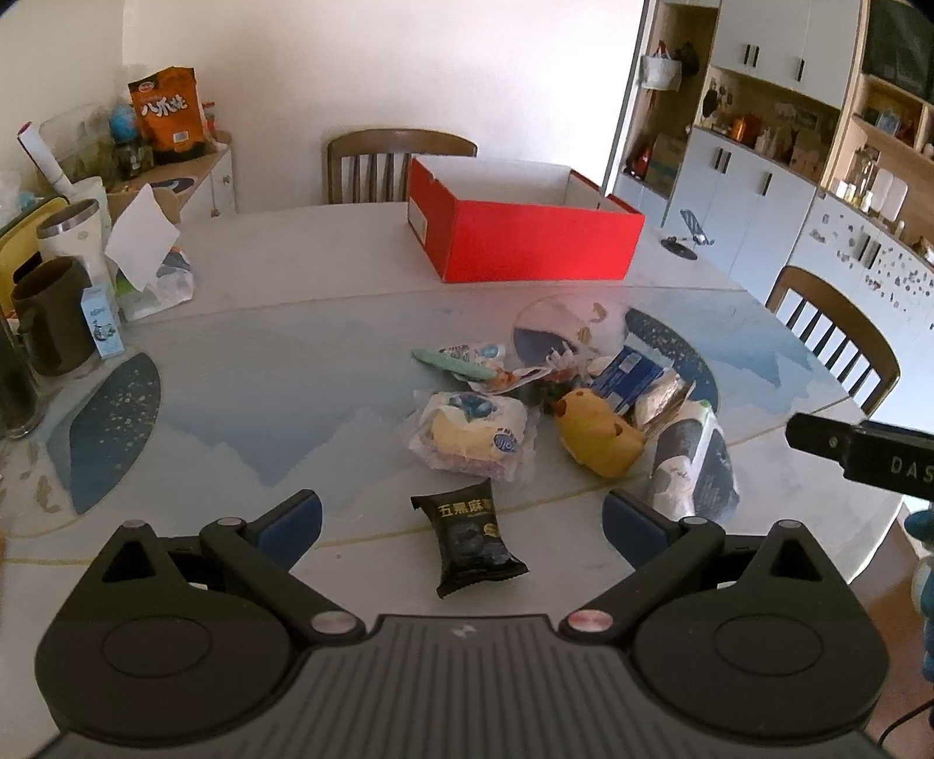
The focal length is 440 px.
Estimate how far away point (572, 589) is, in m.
0.258
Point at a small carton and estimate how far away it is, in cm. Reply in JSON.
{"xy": [105, 321], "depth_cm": 32.6}
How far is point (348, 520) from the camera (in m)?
0.276
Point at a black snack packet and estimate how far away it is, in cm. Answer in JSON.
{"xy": [471, 540], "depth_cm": 24.6}
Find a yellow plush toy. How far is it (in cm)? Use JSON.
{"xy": [596, 432], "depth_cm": 30.7}
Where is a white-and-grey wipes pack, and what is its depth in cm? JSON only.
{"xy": [686, 462], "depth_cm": 25.4}
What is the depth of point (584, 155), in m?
1.378
